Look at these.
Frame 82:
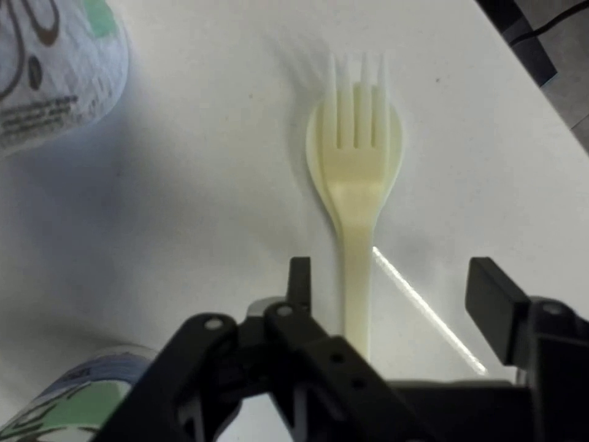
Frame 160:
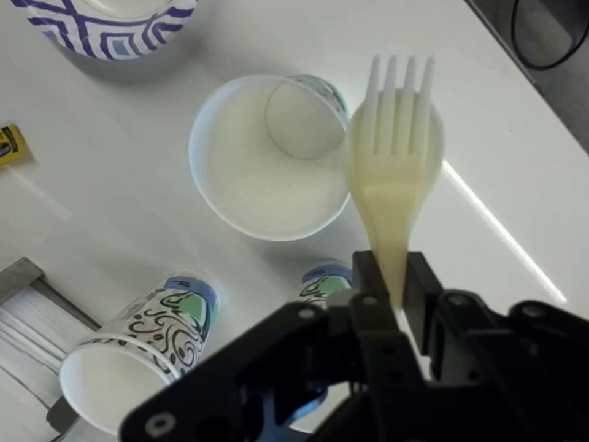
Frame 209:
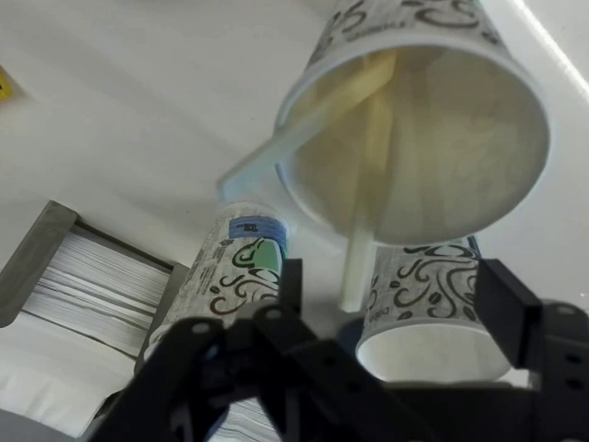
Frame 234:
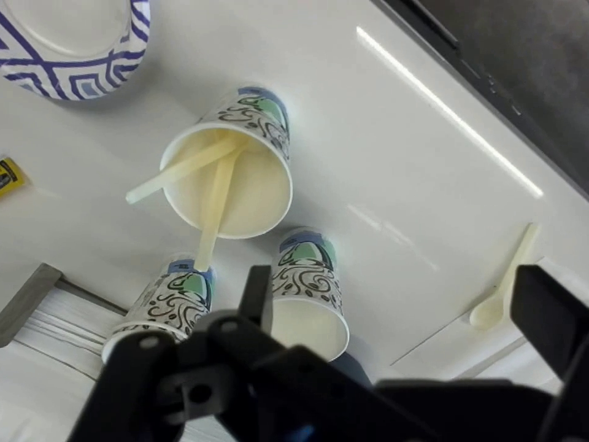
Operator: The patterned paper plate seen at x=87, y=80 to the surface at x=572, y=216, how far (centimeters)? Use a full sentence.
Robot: Measured point to point, the patterned paper plate seen at x=87, y=80 and the surface at x=572, y=216 are 44 centimetres apart.
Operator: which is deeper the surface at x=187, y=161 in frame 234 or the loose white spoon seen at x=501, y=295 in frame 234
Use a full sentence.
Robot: Of the two, the surface at x=187, y=161 in frame 234 and the loose white spoon seen at x=501, y=295 in frame 234, the farther is the loose white spoon seen at x=501, y=295 in frame 234.
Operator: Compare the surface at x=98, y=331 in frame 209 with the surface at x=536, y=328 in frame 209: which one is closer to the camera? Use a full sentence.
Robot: Comparing the surface at x=98, y=331 in frame 209 with the surface at x=536, y=328 in frame 209, the nearer to the camera is the surface at x=536, y=328 in frame 209.
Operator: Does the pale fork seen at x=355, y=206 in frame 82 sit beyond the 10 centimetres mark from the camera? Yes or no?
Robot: yes
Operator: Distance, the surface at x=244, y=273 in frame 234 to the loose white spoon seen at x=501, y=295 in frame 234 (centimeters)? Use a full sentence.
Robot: The direct distance between the surface at x=244, y=273 in frame 234 and the loose white spoon seen at x=501, y=295 in frame 234 works out to 27 centimetres.
